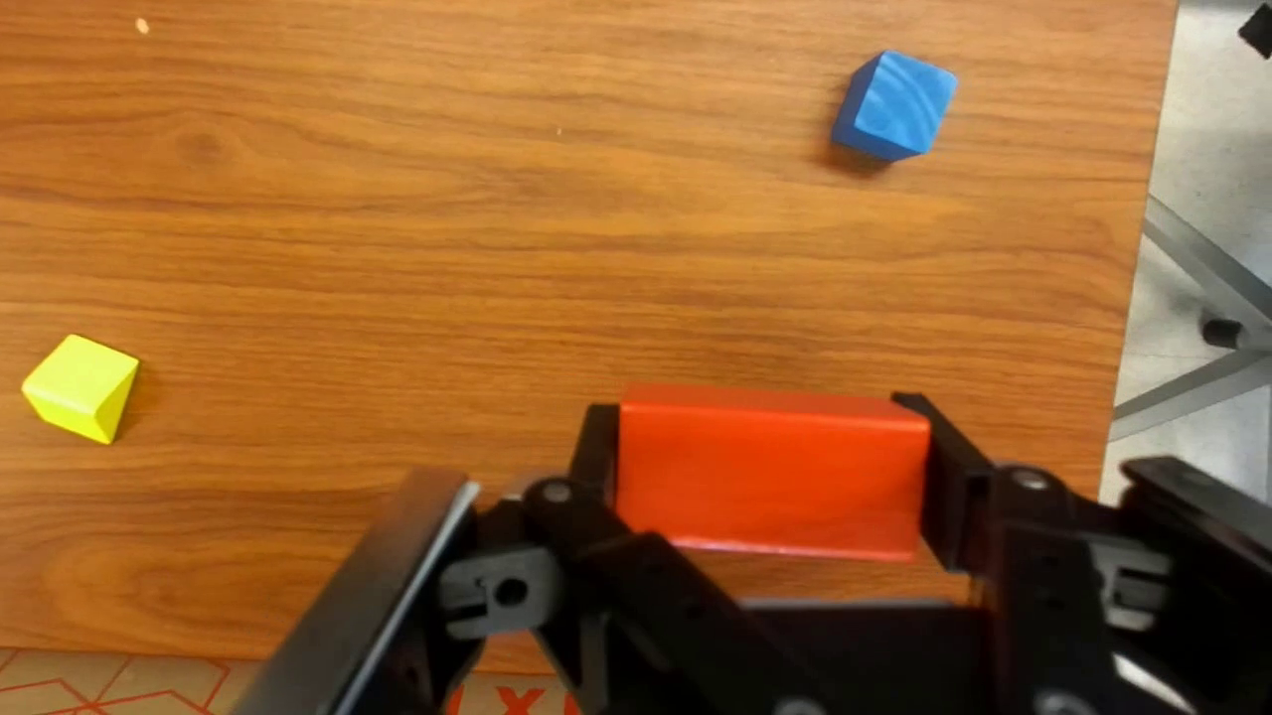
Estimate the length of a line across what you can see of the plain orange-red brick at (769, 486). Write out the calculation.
Real size ≈ 3.3 cm
Endpoints: (765, 553), (776, 392)
Size in the image = √((776 − 765)² + (553 − 392)²) = 161 px
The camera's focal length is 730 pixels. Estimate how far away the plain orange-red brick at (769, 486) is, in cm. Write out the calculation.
Depth = focal length × real size / size in the image = 730 × 3.3 / 161 = 15.0 cm
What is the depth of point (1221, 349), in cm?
111.5
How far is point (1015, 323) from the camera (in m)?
0.314
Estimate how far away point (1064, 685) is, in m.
0.071
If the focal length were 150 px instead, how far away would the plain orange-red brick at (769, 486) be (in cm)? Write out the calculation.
Depth = focal length × real size / size in the image = 150 × 3.3 / 161 = 3.1 cm
